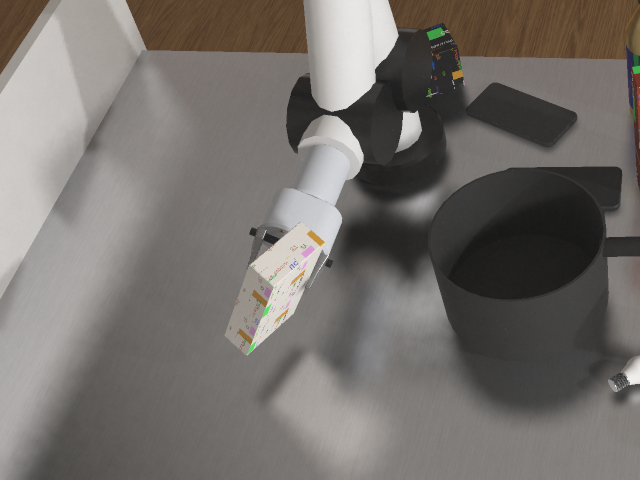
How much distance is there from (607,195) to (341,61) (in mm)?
377

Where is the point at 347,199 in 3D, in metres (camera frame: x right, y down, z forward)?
(0.037, -0.054, 1.609)

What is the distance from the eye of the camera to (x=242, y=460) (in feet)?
4.493

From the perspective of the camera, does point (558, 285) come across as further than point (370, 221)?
No

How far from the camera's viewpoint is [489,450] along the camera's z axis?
51.38 inches

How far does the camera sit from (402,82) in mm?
1476

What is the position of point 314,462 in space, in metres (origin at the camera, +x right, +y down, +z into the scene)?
(-0.006, 0.250, 1.346)

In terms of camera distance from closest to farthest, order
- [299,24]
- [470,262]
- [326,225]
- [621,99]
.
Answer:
[326,225]
[470,262]
[621,99]
[299,24]

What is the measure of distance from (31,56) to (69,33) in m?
0.101

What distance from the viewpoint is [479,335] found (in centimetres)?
136.3

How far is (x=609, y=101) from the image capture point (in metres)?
1.619

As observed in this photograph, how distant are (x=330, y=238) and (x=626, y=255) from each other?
13.16 inches

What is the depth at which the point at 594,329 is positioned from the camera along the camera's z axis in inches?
54.23

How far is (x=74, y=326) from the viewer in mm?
1568

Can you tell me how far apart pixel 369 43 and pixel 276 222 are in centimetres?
24.6

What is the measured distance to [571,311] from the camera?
131.9 cm

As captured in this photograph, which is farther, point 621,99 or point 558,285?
point 621,99
